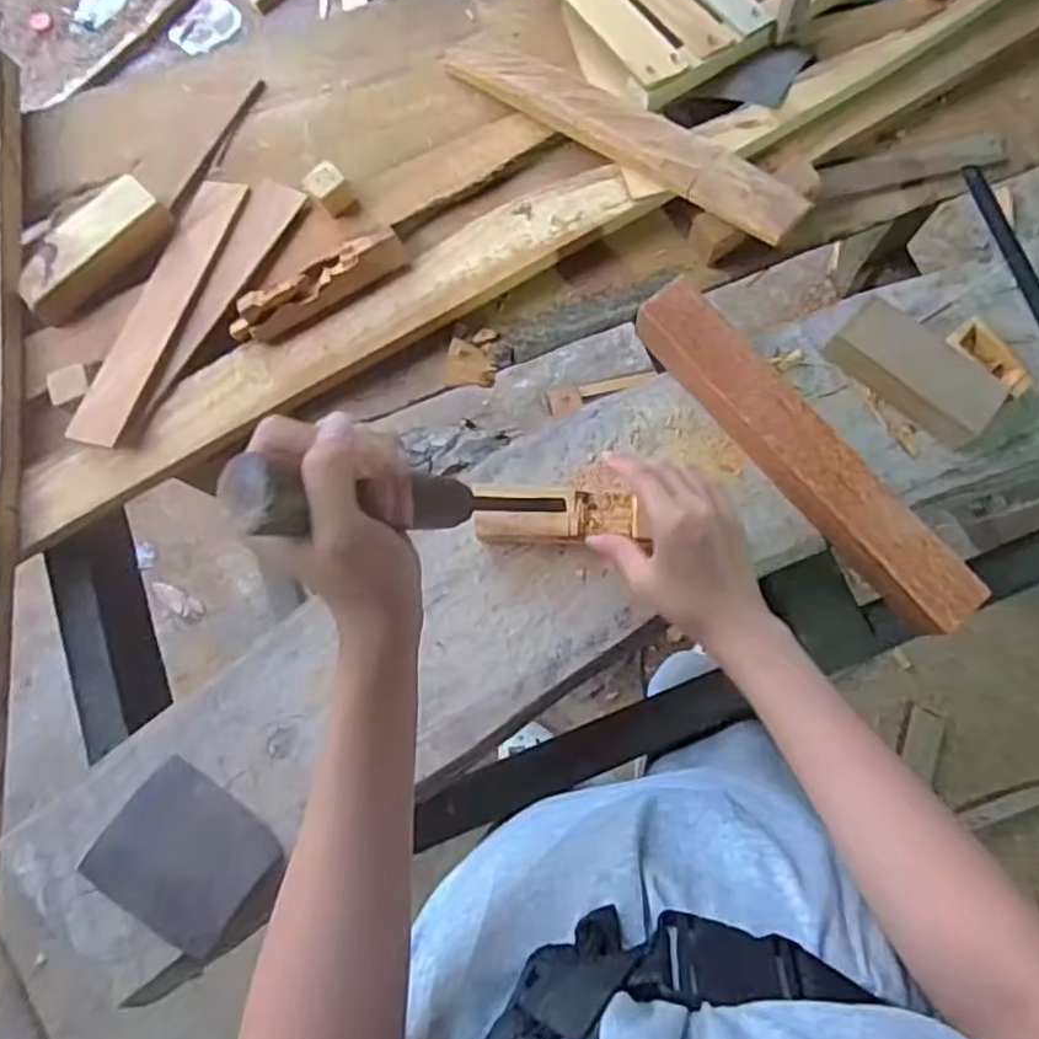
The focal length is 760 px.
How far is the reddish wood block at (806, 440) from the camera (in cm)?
52.0
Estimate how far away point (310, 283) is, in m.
0.60
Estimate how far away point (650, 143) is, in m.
0.63
